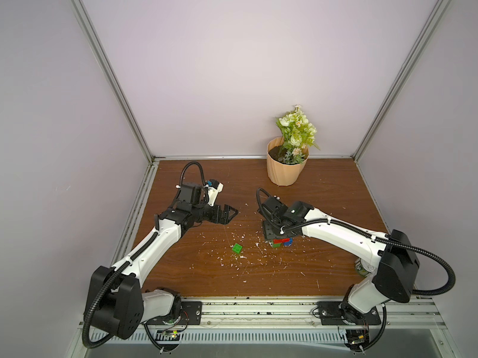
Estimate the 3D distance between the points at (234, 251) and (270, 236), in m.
0.225
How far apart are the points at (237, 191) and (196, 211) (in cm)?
41.4
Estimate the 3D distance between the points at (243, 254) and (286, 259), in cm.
17.2
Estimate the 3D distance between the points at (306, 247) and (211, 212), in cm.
44.5
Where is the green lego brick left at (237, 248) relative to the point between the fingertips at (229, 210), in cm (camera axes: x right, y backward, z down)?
2.8, -5.8, 16.3
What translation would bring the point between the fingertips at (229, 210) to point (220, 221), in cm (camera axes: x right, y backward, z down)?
-2.7, 9.4, 2.2
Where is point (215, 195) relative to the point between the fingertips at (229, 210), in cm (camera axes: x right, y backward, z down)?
-4.8, 6.9, -6.5
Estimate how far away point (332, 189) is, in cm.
109.2
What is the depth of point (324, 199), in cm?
106.0
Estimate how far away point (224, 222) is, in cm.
72.5
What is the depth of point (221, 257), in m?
0.878
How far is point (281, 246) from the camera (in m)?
0.904
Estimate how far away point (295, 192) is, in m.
1.095
